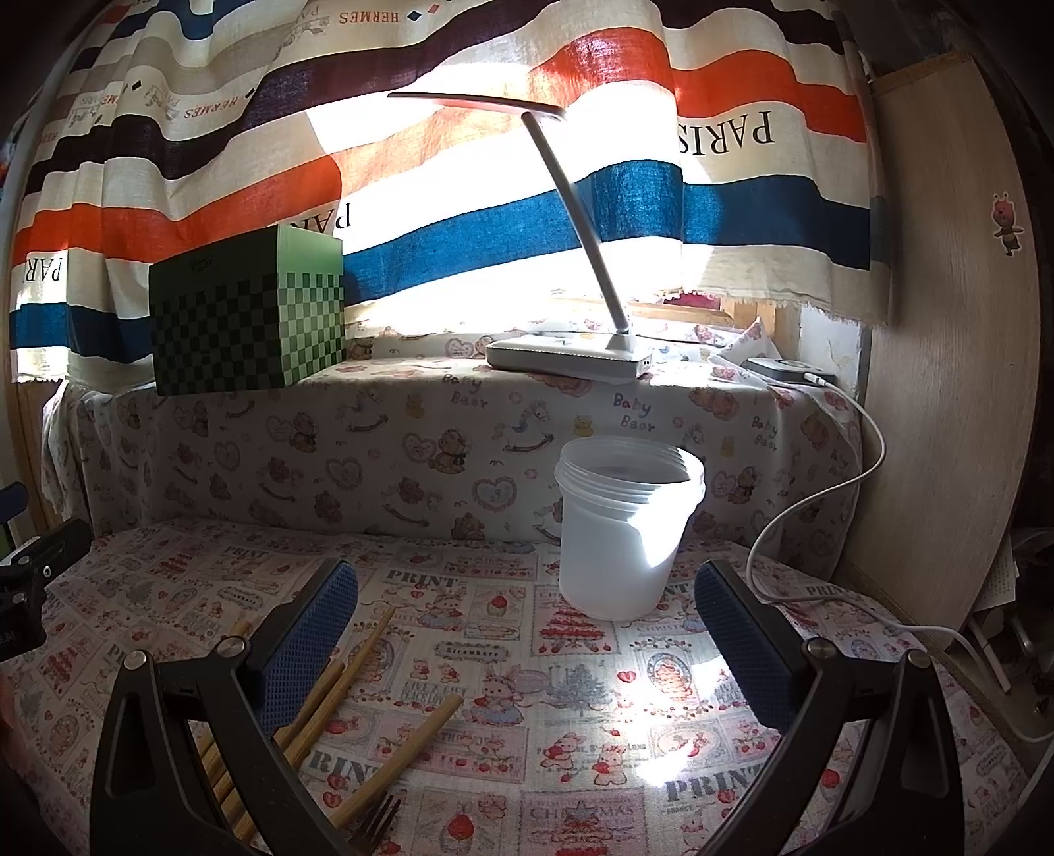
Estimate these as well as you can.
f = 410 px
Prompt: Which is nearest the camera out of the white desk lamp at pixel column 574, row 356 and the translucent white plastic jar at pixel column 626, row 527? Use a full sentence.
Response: Depth-wise, of the white desk lamp at pixel column 574, row 356 and the translucent white plastic jar at pixel column 626, row 527, the nearer is the translucent white plastic jar.

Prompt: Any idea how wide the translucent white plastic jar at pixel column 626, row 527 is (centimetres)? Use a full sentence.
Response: The translucent white plastic jar at pixel column 626, row 527 is roughly 8 centimetres across.

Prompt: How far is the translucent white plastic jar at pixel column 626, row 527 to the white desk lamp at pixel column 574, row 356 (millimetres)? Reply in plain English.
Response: Straight-line distance, the translucent white plastic jar at pixel column 626, row 527 to the white desk lamp at pixel column 574, row 356: 136 millimetres.

